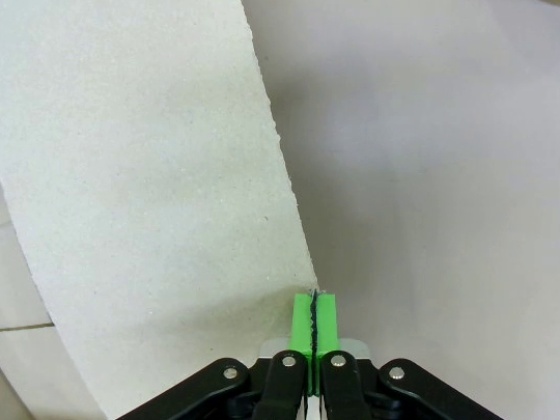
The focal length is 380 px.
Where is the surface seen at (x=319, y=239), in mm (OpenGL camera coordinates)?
(25, -18, -230)

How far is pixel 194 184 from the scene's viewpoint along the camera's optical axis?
13.2cm

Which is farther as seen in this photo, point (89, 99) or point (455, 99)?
point (455, 99)

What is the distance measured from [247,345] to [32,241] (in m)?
0.102

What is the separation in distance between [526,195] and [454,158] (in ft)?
0.193

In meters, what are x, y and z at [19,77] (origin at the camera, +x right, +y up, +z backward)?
(-0.105, 0.054, -0.118)

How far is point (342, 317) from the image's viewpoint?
241 mm

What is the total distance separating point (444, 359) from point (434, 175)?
0.135 meters

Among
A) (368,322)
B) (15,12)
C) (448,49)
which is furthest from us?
(368,322)

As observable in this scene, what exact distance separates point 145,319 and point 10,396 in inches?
12.81

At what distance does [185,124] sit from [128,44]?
1.50 inches

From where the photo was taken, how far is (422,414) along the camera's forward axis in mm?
84

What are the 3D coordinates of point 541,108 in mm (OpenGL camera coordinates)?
(167, 66, -193)

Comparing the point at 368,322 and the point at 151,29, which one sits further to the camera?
the point at 368,322

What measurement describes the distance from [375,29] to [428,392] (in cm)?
19.1

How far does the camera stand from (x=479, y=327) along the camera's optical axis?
9.12 inches

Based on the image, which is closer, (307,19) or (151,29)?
(151,29)

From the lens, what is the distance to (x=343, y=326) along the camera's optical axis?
242 millimetres

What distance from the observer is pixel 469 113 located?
0.201 metres

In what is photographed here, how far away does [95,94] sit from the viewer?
123 millimetres

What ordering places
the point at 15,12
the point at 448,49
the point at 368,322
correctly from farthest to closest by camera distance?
the point at 368,322
the point at 448,49
the point at 15,12

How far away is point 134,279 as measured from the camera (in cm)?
13.9

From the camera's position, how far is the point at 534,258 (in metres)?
0.216
